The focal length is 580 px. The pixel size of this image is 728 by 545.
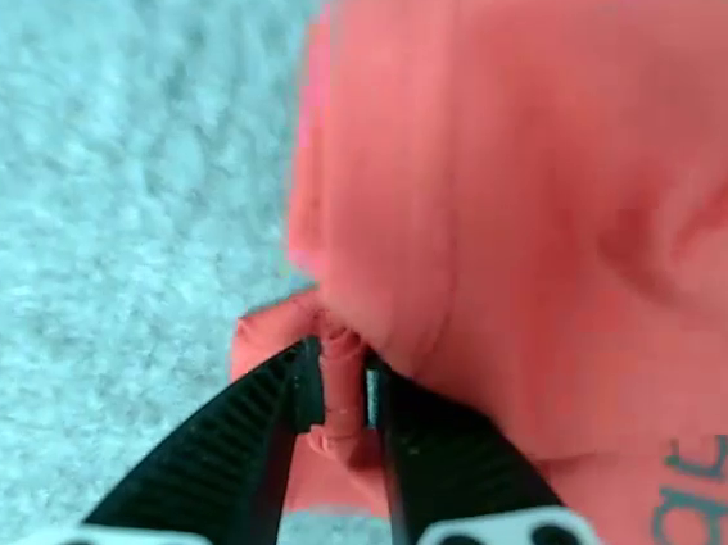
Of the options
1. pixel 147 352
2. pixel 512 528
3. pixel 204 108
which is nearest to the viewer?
pixel 512 528

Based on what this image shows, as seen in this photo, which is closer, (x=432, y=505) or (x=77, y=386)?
(x=432, y=505)

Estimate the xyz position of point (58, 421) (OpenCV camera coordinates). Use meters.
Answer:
(-0.072, 0.035, 0.138)

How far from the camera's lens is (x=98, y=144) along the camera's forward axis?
10.0 cm

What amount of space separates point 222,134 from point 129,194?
21mm

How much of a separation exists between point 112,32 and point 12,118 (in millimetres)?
23

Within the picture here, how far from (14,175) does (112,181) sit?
16mm

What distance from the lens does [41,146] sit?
99mm

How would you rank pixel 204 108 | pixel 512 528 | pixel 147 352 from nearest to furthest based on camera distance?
pixel 512 528 < pixel 204 108 < pixel 147 352

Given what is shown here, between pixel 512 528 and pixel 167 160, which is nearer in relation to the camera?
pixel 512 528

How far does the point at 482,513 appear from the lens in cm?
8.3

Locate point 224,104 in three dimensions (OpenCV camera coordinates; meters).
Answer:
(-0.024, -0.029, 0.099)

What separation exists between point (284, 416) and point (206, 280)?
3.2 cm

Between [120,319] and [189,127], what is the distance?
0.046 m

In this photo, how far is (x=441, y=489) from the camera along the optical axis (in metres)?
0.087

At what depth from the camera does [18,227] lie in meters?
0.108

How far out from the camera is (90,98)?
0.095 m

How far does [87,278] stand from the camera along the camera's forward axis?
4.56 inches

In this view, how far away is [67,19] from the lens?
88 millimetres

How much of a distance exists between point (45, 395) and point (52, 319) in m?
0.023

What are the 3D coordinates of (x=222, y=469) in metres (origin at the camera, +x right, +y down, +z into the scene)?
(-0.022, 0.031, 0.091)

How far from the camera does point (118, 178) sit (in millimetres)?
104
